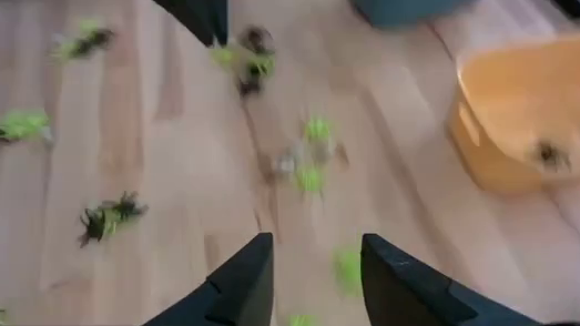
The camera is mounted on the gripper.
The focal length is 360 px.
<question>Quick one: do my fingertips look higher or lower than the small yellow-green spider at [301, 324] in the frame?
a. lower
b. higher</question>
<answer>b</answer>
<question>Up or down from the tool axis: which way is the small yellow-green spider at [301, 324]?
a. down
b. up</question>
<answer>a</answer>
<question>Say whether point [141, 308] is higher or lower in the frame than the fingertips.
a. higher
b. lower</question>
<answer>b</answer>
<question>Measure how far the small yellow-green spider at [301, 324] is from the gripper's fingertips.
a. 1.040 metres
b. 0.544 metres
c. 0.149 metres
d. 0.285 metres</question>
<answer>c</answer>
